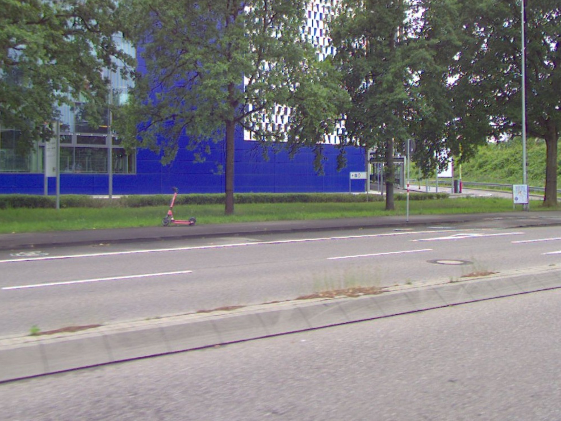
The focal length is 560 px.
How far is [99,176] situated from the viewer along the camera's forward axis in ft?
136

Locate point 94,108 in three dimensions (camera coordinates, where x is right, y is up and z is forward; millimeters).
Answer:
(-6704, 3523, 19288)

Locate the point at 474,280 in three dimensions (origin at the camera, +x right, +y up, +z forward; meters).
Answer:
(2.37, -0.81, 7.37)

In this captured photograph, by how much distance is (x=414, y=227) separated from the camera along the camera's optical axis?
57.4 ft

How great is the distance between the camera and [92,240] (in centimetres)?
1393

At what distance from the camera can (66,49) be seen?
18.6 m

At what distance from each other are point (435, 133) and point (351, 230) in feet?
55.0

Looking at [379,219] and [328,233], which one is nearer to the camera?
[328,233]

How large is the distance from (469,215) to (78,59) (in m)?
16.5

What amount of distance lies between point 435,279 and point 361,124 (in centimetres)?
2042

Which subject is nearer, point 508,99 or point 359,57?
point 359,57

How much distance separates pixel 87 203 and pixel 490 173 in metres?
69.4

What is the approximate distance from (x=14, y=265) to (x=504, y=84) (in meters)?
32.4

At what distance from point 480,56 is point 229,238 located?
2383 cm

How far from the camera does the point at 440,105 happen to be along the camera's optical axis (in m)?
29.6

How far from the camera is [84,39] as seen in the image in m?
18.8

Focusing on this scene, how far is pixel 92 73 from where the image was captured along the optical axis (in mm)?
19221

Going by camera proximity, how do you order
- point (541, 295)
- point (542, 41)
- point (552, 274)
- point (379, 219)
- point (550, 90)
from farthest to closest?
point (542, 41)
point (550, 90)
point (379, 219)
point (552, 274)
point (541, 295)

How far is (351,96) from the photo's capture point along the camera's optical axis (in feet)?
96.1

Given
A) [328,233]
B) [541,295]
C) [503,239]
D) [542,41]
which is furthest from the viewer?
[542,41]

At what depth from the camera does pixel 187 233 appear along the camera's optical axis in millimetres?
15631

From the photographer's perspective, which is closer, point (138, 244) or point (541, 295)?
point (541, 295)

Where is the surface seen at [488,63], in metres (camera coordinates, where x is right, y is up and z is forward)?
(11.13, 7.67, 31.47)
